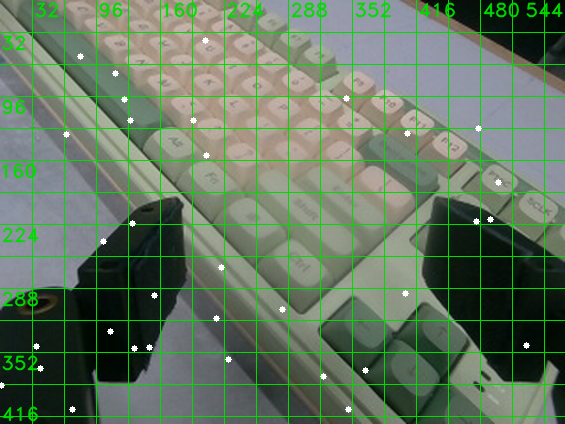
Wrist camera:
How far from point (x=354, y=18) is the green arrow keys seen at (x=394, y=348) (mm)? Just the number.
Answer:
325
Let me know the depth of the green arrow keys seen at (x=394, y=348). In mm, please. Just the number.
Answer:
121
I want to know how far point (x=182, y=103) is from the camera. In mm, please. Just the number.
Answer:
170
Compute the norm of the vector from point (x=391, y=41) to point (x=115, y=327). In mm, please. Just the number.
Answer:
348
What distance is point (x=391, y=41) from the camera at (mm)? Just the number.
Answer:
342
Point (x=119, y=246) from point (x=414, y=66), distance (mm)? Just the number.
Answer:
312
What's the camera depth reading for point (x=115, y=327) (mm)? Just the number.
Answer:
68
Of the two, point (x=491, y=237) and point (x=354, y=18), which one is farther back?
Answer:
point (x=354, y=18)
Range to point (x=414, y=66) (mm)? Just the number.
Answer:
320
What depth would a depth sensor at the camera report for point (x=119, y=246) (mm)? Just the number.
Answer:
72
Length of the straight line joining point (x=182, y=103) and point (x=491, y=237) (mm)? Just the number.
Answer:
138
